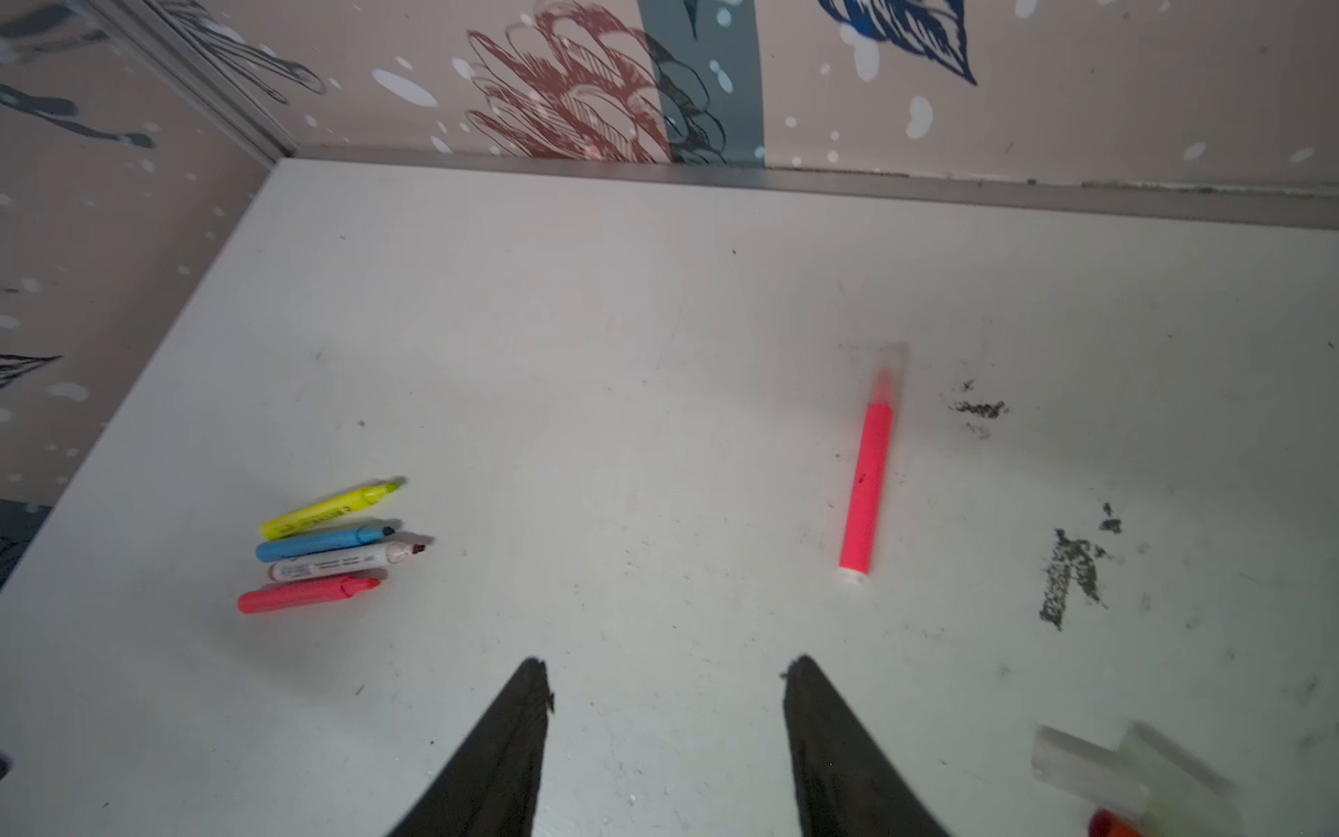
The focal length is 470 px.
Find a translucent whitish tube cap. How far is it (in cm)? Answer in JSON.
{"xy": [1076, 765], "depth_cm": 21.7}
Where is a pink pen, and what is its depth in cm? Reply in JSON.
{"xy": [337, 588], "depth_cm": 33.4}
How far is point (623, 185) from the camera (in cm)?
41.6
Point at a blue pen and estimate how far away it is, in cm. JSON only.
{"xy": [323, 542], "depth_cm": 34.9}
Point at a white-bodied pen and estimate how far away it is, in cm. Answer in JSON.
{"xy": [383, 553], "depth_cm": 33.3}
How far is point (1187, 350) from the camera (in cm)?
26.3
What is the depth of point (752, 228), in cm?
36.5
